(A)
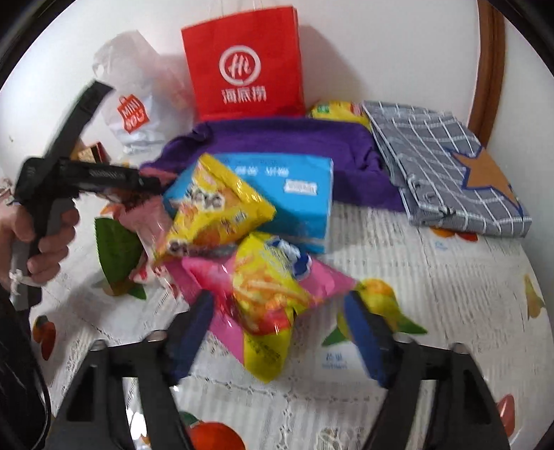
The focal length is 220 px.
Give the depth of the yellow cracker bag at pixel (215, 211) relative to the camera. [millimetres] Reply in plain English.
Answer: Close to 157 mm.
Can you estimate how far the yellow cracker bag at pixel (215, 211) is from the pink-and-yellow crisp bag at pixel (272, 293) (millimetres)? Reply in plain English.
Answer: Straight line: 72 mm.
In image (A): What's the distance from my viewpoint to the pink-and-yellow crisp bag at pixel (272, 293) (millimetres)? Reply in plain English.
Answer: It's roughly 132 mm from the lens.
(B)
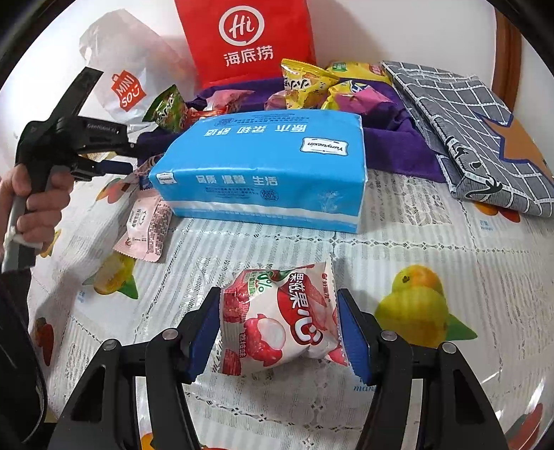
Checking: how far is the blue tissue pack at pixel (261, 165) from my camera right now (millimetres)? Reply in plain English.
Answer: The blue tissue pack at pixel (261, 165) sits about 121 mm away.
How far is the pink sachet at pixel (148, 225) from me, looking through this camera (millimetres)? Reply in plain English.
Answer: Looks like 169 mm.
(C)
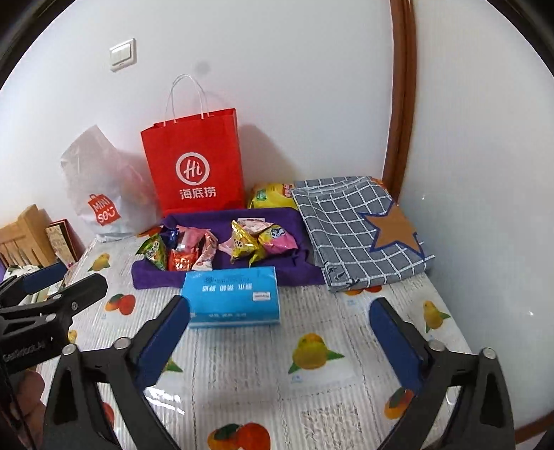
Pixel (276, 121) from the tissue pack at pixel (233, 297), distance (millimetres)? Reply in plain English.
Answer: Roughly 464 mm in a straight line.
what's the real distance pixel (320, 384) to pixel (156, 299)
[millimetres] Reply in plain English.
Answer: ~326 mm
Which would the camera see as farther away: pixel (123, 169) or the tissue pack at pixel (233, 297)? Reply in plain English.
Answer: It's pixel (123, 169).
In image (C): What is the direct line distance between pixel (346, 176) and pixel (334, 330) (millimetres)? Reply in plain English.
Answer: About 439 mm apart.
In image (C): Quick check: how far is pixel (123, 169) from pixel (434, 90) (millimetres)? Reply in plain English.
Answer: About 830 mm apart.
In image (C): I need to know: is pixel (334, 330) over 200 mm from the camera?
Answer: yep
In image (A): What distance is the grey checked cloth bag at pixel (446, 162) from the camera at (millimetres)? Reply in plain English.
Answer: 276 mm or so.
